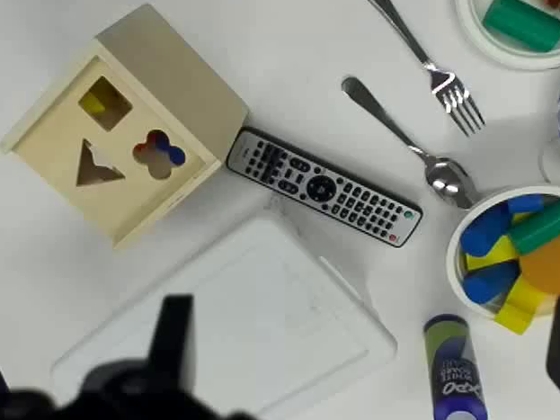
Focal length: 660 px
Input: Find the depth of the spot near (259, 306). (Unit: inches)
Output: about 24.5 inches
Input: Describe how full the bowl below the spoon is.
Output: Full, heaped with blocks
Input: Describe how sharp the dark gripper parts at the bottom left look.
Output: Blurry and out of focus
Input: How far does the camera sit from the point at (496, 290) in inches?
Output: about 26.4 inches
Input: Give me the range from the camera to the point at (511, 57). (Unit: inches)
Output: about 23.5 inches
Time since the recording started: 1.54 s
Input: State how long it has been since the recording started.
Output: 1.54 s
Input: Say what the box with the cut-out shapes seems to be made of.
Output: It seems to be made of pale wood.
Input: Report the point-to-point distance between the spot near (259, 306) and the point at (520, 124). (Unit: inches)
Output: about 11.9 inches
